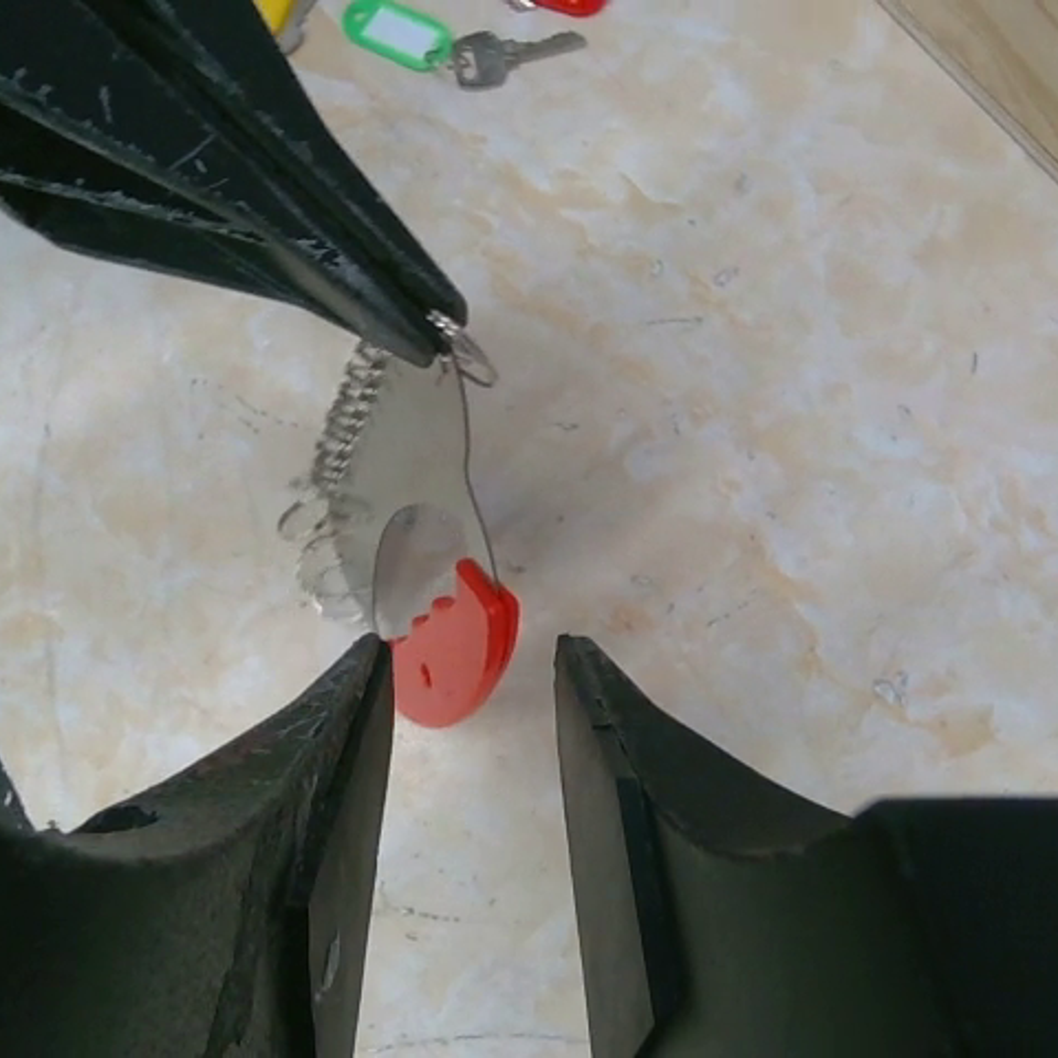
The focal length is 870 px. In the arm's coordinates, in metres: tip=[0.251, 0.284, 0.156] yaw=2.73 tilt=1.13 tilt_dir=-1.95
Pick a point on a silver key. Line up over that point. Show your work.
Silver key: pixel (483, 60)
Spot straight below the gripper: (497, 680)
Offset right in the picture ≈ -0.011 m
Offset up in the picture ≈ 0.250 m
Picture right, in the arm's axes = (cos(yaw), sin(yaw)) = (cos(2.73), sin(2.73)) = (-0.916, 0.400)
Picture up, in the arm's axes = (-sin(yaw), cos(yaw)) = (-0.400, -0.916)
Move = offset right × picture right + offset up × picture up = -0.011 × (-0.916, 0.400) + 0.250 × (-0.400, -0.916) = (-0.090, -0.233) m
Target = tip + move = (0.251, 0.284) + (-0.090, -0.233) = (0.161, 0.051) m
Distance to move = √((-0.090)² + (-0.233)²) = 0.250 m
Lined up already (within 0.02 m)? 0.250 ≥ 0.02, so no
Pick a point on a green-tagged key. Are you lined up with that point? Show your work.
Green-tagged key: pixel (408, 45)
Spot straight below the gripper: (497, 680)
Offset right in the picture ≈ -0.041 m
Offset up in the picture ≈ 0.258 m
Picture right, in the arm's axes = (cos(yaw), sin(yaw)) = (cos(2.73), sin(2.73)) = (-0.916, 0.400)
Picture up, in the arm's axes = (-sin(yaw), cos(yaw)) = (-0.400, -0.916)
Move = offset right × picture right + offset up × picture up = -0.041 × (-0.916, 0.400) + 0.258 × (-0.400, -0.916) = (-0.066, -0.253) m
Target = tip + move = (0.251, 0.284) + (-0.066, -0.253) = (0.185, 0.031) m
Distance to move = √((-0.066)² + (-0.253)²) = 0.261 m
Lined up (within 0.02 m)? 0.261 ≥ 0.02, so no
